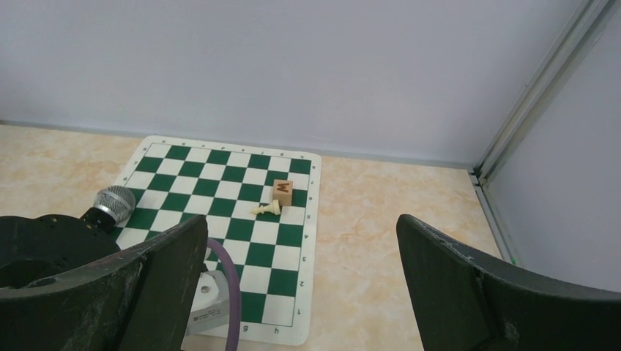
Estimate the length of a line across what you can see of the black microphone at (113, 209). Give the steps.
Physical size ≈ 4.8 cm
Edge pixels: (95, 197), (125, 218)
Apparent size = √((125 − 95)² + (218 − 197)²) = 37 px
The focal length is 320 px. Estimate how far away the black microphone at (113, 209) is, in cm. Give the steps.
Depth = focal length × physical size / apparent size = 320 × 4.8 / 37 = 41.5 cm
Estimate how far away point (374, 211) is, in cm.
52.0
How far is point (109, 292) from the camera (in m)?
0.07
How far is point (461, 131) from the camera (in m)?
0.59
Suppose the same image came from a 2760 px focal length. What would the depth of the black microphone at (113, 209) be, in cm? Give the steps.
Depth = focal length × physical size / apparent size = 2760 × 4.8 / 37 = 358.1 cm
